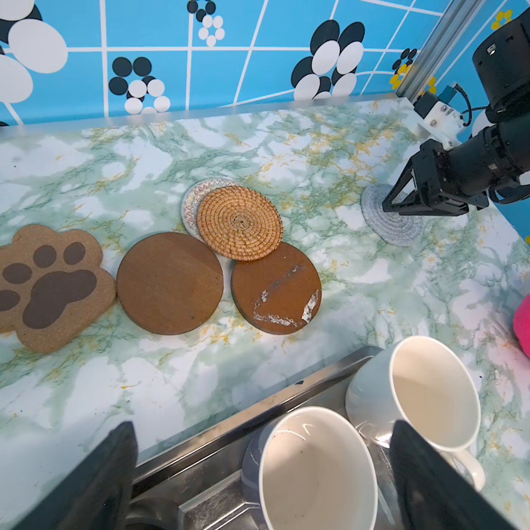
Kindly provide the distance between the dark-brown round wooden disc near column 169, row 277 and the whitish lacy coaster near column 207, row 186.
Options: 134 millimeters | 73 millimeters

134 millimeters

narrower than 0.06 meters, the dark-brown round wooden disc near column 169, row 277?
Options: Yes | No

No

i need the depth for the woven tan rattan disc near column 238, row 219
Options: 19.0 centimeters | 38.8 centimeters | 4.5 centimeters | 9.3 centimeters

38.8 centimeters

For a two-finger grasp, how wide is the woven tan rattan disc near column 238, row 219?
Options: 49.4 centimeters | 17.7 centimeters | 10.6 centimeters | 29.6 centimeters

10.6 centimeters

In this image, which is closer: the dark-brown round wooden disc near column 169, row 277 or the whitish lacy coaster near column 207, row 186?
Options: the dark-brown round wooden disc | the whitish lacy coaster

the dark-brown round wooden disc

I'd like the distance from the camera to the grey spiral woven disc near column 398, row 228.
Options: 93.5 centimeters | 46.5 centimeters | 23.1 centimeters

46.5 centimeters

